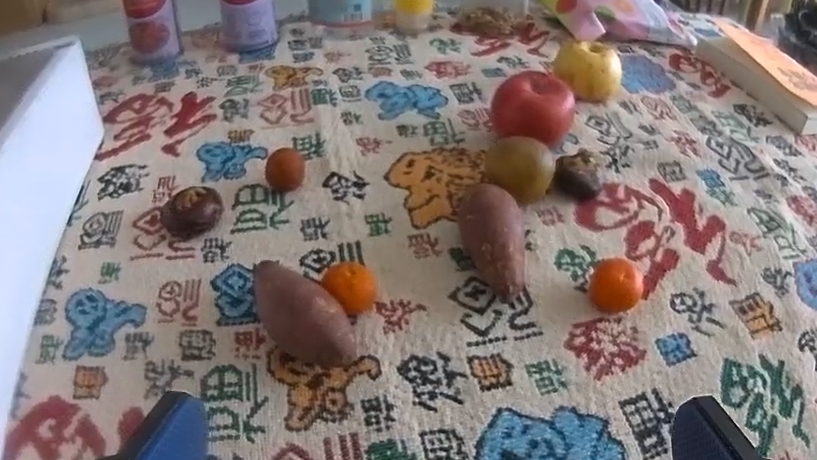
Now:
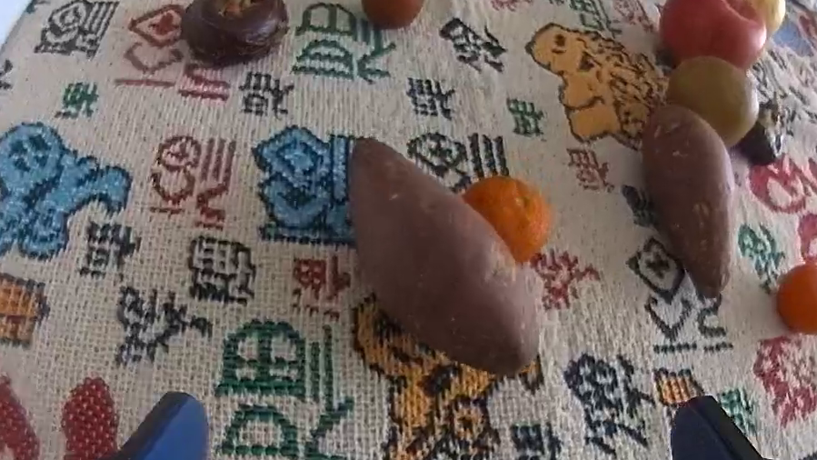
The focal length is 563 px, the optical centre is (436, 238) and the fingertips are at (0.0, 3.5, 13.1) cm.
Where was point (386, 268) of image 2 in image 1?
[274, 329]
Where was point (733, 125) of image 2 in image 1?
[531, 183]
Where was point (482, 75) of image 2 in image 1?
[348, 205]
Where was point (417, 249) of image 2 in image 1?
[290, 315]
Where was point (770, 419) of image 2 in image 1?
[582, 377]
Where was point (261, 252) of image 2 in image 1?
[218, 332]
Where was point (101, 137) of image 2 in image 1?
[126, 290]
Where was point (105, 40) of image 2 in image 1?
[120, 235]
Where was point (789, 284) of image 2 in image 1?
[595, 281]
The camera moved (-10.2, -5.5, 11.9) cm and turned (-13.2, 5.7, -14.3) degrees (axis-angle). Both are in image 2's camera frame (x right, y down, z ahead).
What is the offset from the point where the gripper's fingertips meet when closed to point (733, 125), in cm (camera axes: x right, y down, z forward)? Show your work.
In image 1: (531, 183)
Lens distortion: too large to triangulate
Estimated depth: about 25.1 cm
Right of the camera: about 15.0 cm
Down from the camera: about -5.7 cm
Offset = (right, down, depth) - fingertips = (15.0, -5.7, 25.1) - (0.0, 3.5, 13.1) = (15.0, -9.2, 12.0) cm
Would closing now pinch that exact spot? no
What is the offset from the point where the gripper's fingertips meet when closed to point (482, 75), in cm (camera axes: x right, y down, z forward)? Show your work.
In image 1: (348, 205)
Lens distortion: small
Without the rotation = (348, 205) rotated by (13.2, -5.7, 14.3) degrees = (313, 40)
Shift in x = 313 - 482 = -169 px
Pixels from centre = 313 - 436 = -123 px
Depth = (focal length * move right - pixels from centre * move ahead) / shift = (563 * (-10.2) - (-123) * 11.9) / (-169) = (-5742.6 - (-1463.7)) / (-169) = -4278.9 / (-169) = 25.3 cm
Right of the camera: about 2.1 cm
Down from the camera: about -7.6 cm
Offset = (right, down, depth) - fingertips = (2.1, -7.6, 25.3) - (0.0, 3.5, 13.1) = (2.1, -11.1, 12.2) cm
Would closing now pinch that exact spot? no
